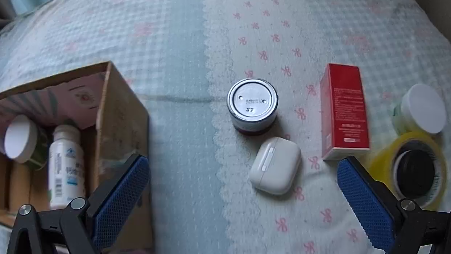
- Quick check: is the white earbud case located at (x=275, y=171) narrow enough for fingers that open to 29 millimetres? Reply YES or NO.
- NO
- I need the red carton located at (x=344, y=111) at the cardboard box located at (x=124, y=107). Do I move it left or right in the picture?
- Left
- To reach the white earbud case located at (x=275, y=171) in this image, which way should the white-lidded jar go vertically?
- Down
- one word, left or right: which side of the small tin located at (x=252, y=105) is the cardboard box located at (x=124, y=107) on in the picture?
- Left
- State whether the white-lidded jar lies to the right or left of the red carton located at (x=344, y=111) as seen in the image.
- Right
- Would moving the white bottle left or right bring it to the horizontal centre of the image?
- Right
